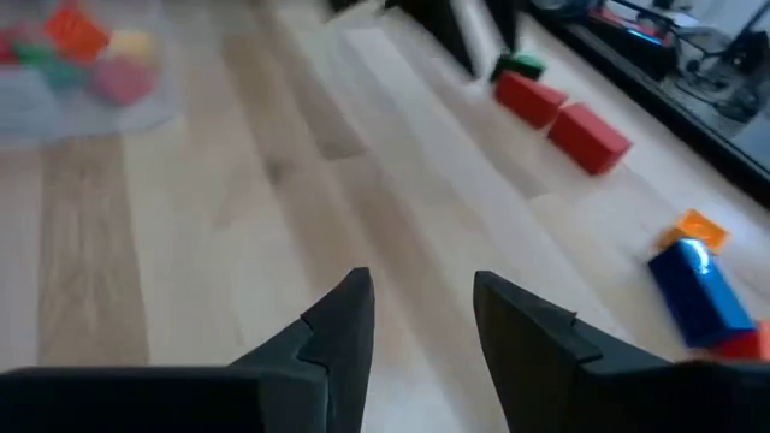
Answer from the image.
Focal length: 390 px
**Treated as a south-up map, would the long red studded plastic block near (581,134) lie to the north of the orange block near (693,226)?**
No

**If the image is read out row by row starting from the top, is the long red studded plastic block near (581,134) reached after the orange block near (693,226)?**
No

